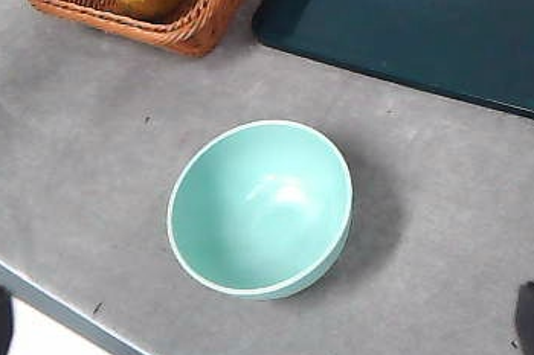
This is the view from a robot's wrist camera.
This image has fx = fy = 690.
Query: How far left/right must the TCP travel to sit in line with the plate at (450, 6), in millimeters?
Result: 142 millimeters right
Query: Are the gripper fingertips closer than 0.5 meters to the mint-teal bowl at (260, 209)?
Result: Yes
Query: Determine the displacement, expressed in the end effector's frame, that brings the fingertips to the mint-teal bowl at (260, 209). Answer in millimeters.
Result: 3 millimeters left / 145 millimeters down / 323 millimeters forward
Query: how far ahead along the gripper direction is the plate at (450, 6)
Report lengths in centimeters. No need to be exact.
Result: 42 centimeters
